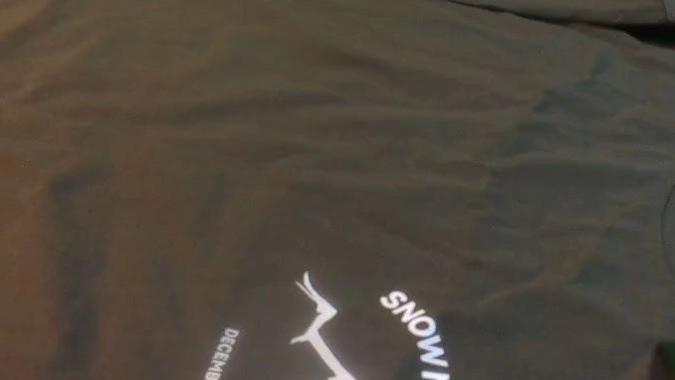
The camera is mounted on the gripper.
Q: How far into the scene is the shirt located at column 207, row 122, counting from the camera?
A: Its depth is about 346 mm.
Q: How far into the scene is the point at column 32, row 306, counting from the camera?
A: Its depth is about 278 mm.
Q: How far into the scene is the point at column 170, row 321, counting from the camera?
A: Its depth is about 276 mm.
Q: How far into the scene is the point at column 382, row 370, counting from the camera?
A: Its depth is about 268 mm.
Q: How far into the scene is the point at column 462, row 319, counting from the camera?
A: Its depth is about 283 mm.
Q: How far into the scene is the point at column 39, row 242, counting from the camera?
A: Its depth is about 296 mm.
